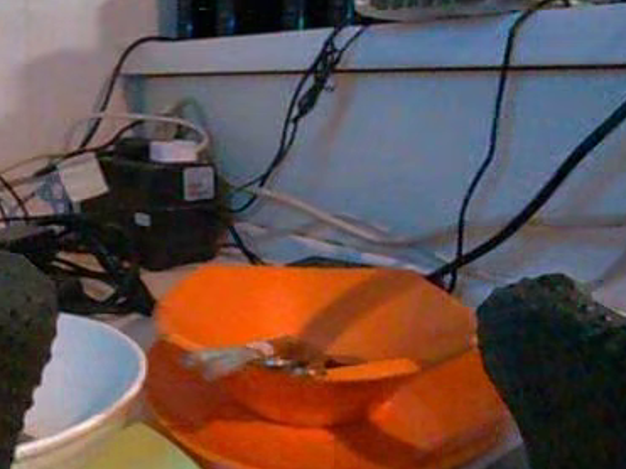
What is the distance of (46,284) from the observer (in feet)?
0.309

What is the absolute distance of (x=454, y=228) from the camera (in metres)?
0.531

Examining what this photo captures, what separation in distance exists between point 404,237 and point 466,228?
5.9cm

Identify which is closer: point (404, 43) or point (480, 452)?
point (480, 452)

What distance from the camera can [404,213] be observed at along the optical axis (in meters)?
0.568

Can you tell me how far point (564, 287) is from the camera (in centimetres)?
9.9

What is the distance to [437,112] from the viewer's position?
53.1 centimetres

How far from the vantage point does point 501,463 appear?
35.3cm

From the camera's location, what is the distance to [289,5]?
70.4 centimetres

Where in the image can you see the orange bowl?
(309,353)

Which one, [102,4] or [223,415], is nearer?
[223,415]

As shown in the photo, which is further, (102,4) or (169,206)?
(102,4)

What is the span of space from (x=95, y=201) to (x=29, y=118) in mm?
170

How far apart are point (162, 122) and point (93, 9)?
169 millimetres

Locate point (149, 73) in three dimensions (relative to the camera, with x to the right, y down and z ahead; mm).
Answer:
(-196, -191, 793)

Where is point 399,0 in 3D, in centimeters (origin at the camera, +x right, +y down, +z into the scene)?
(5.8, -16.4, 49.1)

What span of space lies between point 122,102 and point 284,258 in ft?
1.131

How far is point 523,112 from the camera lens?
483mm
